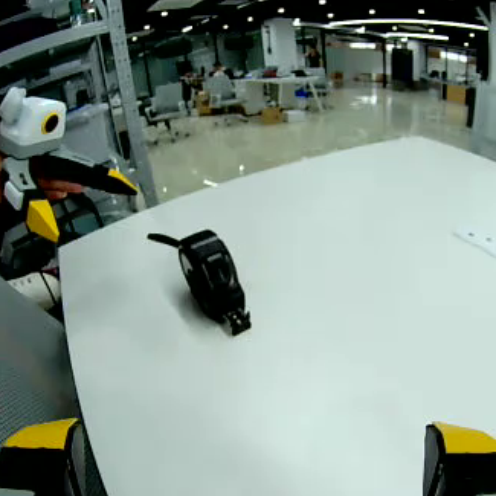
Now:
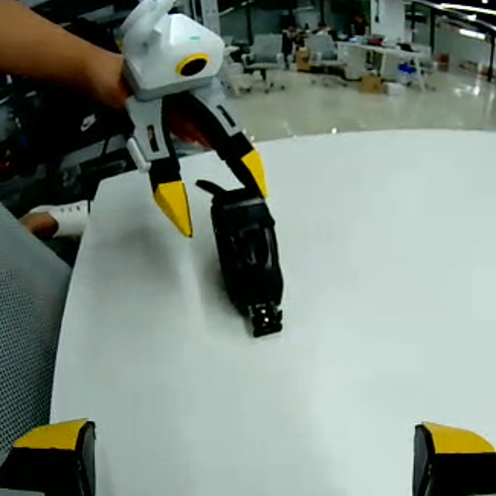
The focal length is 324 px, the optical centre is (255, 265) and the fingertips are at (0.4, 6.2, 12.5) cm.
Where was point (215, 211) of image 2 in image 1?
[185, 251]
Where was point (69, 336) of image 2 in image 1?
[81, 376]
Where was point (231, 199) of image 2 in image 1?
[192, 241]
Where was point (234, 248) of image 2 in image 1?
[205, 274]
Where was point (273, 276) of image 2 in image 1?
[237, 290]
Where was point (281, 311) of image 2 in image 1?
[248, 313]
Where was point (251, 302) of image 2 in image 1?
[224, 312]
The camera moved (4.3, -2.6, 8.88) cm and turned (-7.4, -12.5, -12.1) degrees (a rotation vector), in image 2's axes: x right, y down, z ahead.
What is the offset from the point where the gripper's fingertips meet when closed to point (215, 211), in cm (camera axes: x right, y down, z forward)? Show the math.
Match in image 1: (185, 251)
Lens distortion: small
With the camera's turn undone = (185, 251) rotated by (7.4, 12.5, 12.1) degrees = (265, 203)
Shift in x = 265 - 215 = 50 px
Pixels from centre = 265 - 255 = 10 px
Depth = (focal length * move right - pixels from centre * move ahead) / shift = (324 * 4.3 - 10 * 8.88) / 50 = (1393.2 - 88.8) / 50 = 1304.4 / 50 = 26.1 cm
Right of the camera = (x - centre x) * depth / focal length = (215 - 255) * 26.1 / 324 = -3.2 cm
Down from the camera = (y - centre y) * depth / focal length = (211 - 265) * 26.1 / 324 = -4.4 cm
Offset = (right, down, depth) - fingertips = (-3.2, -4.4, 26.1) - (0.4, 6.2, 12.5) = (-3.6, -10.6, 13.6) cm
Between the fingers? no
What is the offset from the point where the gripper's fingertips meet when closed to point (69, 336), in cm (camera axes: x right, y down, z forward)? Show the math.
Match in image 1: (81, 376)
Lens distortion: significant, but it mostly cancels in the depth
With the camera's turn undone = (81, 376) rotated by (7.4, 12.5, 12.1) degrees = (154, 296)
Shift in x = 154 - 69 = 85 px
Pixels from centre = 154 - 255 = -101 px
Depth = (focal length * move right - pixels from centre * move ahead) / shift = (324 * 4.3 - (-101) * 8.88) / 85 = (1393.2 - (-896.88)) / 85 = 2290.08 / 85 = 26.9 cm
Right of the camera ~ -17.9 cm
Down from the camera ~ 6.8 cm
Offset = (right, down, depth) - fingertips = (-17.9, 6.8, 26.9) - (0.4, 6.2, 12.5) = (-18.3, 0.6, 14.4) cm
Between the fingers? no
